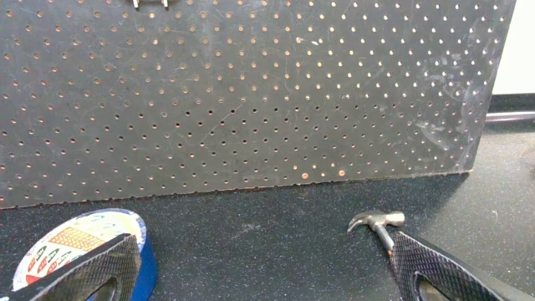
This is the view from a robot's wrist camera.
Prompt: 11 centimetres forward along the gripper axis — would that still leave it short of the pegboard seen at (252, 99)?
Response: yes

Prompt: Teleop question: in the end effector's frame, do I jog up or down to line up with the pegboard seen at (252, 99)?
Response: down

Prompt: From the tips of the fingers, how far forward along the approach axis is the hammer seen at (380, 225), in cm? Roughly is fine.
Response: about 15 centimetres

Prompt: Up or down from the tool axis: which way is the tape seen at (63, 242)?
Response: down

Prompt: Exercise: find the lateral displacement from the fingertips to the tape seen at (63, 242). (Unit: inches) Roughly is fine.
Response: left by 7 inches

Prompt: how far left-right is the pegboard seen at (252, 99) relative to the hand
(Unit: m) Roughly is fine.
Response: left by 0.02 metres

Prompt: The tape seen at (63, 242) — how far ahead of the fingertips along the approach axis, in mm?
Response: about 87 millimetres

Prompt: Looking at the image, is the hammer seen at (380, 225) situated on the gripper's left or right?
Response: right

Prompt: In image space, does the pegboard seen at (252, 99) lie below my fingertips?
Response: no

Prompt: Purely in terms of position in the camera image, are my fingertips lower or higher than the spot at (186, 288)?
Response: higher

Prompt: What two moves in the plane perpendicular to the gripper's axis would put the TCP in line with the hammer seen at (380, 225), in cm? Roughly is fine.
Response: right by 12 centimetres, down by 13 centimetres

